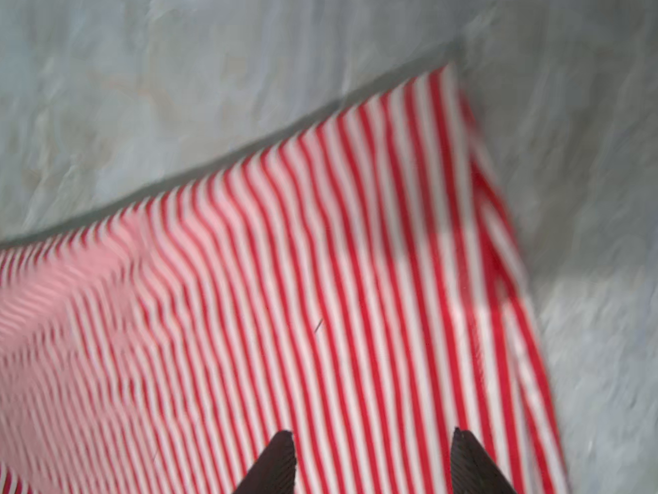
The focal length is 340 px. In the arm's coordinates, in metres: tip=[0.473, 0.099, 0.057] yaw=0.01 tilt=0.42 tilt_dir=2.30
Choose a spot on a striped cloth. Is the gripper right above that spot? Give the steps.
Striped cloth: pixel (302, 295)
Spot straight below the gripper: (398, 369)
Gap right in the picture ≈ -0.043 m
Gap up in the picture ≈ 0.027 m
Picture right, in the arm's axes = (cos(yaw), sin(yaw)) = (cos(0.01), sin(0.01)) = (1.000, 0.010)
Picture up, in the arm's axes = (-sin(yaw), cos(yaw)) = (-0.010, 1.000)
Move = gap right × picture right + gap up × picture up = -0.043 × (1.000, 0.010) + 0.027 × (-0.010, 1.000) = (-0.043, 0.027) m
Target = tip + move = (0.473, 0.099) + (-0.043, 0.027) = (0.430, 0.126) m
Length of the move = √((-0.043)² + 0.027²) = 0.051 m
Lined up (within 0.02 m)? 0.051 ≥ 0.02, so no
